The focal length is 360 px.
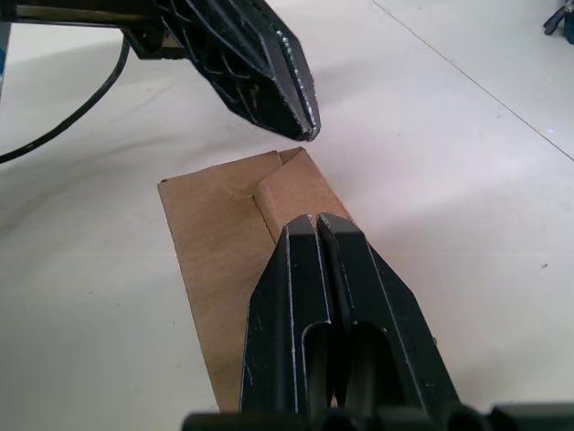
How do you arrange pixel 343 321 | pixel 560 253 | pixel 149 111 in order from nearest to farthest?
pixel 343 321 → pixel 560 253 → pixel 149 111

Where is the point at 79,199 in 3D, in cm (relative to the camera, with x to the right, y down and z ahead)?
(-12.5, -1.0, 21.6)

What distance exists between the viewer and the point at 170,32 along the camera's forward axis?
0.122 metres

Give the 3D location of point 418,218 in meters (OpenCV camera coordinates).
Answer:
(0.074, 0.002, 0.202)

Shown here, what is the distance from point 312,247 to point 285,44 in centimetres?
6.3

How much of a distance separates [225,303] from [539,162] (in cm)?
22.9

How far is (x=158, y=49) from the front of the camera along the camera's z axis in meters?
0.138

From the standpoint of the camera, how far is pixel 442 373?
0.185 ft

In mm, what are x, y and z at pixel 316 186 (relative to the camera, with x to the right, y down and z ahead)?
(11, -10, 130)

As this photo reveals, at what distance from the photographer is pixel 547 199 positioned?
211 millimetres

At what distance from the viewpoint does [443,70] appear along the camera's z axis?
29.7 cm

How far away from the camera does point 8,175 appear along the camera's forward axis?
0.226 meters

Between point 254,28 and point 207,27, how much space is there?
15 mm

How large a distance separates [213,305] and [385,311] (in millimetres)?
58

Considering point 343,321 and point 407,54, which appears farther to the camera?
point 407,54

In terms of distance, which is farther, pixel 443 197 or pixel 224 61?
pixel 443 197

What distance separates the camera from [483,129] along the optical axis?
0.252m

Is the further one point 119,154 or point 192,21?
point 119,154

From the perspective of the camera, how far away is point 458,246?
190 mm

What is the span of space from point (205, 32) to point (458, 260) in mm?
158

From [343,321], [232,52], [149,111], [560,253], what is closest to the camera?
[343,321]

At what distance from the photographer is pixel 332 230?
8.4cm

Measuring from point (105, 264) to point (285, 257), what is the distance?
0.151 meters
